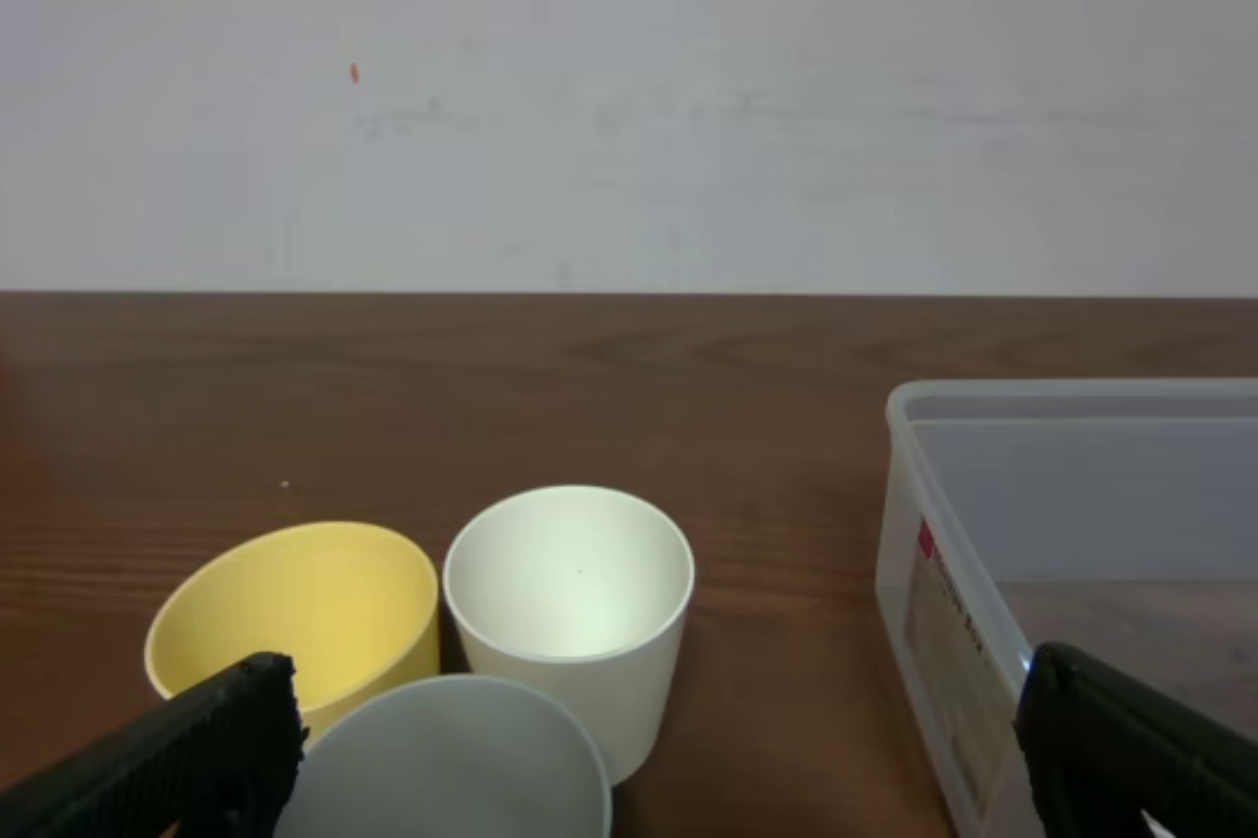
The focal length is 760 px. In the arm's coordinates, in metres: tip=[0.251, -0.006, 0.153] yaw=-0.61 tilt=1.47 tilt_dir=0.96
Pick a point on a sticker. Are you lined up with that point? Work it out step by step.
Sticker: pixel (946, 641)
Where the gripper would land if lowered vertically: below the picture
Offset right in the picture ~ 0.100 m
Offset up in the picture ~ 0.103 m
Picture right, in the arm's axes = (cos(yaw), sin(yaw)) = (cos(-0.61), sin(-0.61)) = (0.820, -0.573)
Picture up, in the arm's axes = (-sin(yaw), cos(yaw)) = (0.573, 0.820)
Move = offset right * picture right + offset up * picture up = 0.100 * (0.820, -0.573) + 0.103 * (0.573, 0.820) = (0.141, 0.027) m
New position = tip + move = (0.251, -0.006) + (0.141, 0.027) = (0.392, 0.021) m
Length of the move = sqrt(0.141**2 + 0.027**2) = 0.144 m
Lined up (within 0.02 m)? 0.144 >= 0.02, so no
